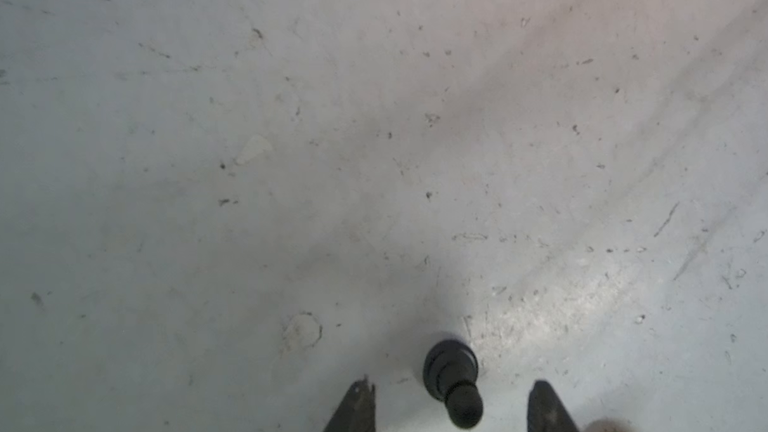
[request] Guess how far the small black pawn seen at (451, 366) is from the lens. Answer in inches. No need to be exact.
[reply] 4in.
